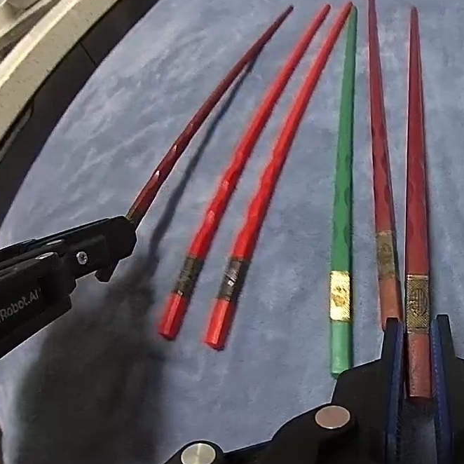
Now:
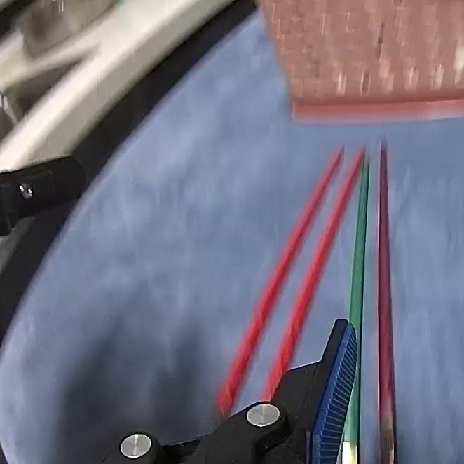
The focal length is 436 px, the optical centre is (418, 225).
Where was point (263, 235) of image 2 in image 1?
[246, 86]
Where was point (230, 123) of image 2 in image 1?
[213, 9]
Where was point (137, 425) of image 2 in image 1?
[104, 299]
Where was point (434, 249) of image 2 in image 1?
[429, 69]
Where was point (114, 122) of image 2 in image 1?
[97, 42]
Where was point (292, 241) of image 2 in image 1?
[276, 83]
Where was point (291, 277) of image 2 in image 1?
[274, 115]
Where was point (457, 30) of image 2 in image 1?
out of view
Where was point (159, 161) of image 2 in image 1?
[141, 55]
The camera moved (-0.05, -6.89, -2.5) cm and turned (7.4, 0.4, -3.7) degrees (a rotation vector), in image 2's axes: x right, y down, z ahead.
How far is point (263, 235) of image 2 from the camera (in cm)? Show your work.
Same point in image 1: (246, 86)
Lens distortion: too large to triangulate
Estimated depth ~ 28.4 cm
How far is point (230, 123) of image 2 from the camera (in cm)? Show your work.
Same point in image 1: (213, 9)
Lens distortion: too large to triangulate
Estimated depth ~ 37.9 cm
